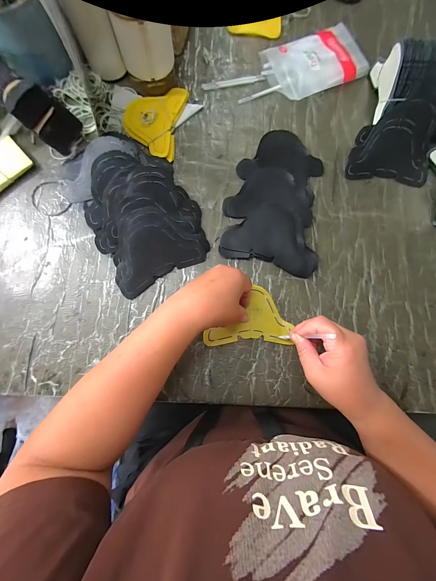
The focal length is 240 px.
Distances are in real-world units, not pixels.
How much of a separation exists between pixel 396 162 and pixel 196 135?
1.111 ft

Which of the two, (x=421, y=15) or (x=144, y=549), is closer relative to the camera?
(x=144, y=549)

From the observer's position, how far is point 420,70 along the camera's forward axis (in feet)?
1.125

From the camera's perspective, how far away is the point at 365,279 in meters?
0.374

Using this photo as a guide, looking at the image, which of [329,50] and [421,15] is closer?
[329,50]

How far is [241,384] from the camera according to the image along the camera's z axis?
341 millimetres

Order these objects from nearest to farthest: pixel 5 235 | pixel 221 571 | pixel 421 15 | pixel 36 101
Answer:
pixel 221 571, pixel 36 101, pixel 5 235, pixel 421 15

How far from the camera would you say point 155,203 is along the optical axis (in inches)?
13.71

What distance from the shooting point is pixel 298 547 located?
16.9 centimetres

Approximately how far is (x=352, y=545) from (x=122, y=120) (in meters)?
0.572

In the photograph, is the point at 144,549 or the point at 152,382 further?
the point at 152,382

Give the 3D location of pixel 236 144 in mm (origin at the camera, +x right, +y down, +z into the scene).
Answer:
(31, -249, 406)

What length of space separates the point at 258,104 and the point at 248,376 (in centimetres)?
45.9

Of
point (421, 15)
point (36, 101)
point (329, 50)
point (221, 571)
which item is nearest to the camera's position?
point (221, 571)

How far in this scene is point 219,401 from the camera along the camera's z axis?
33.6cm

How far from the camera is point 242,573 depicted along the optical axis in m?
0.155

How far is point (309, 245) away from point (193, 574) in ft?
1.242

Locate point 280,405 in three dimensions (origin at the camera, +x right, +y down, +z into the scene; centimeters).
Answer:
(8.8, 16.3, 33.7)

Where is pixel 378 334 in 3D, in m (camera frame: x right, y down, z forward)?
(0.242, 0.066, 0.359)

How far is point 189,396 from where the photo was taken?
1.100 ft

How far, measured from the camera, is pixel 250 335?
1.156ft

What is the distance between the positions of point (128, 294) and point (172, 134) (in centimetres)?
27.8

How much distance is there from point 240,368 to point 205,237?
0.208 metres
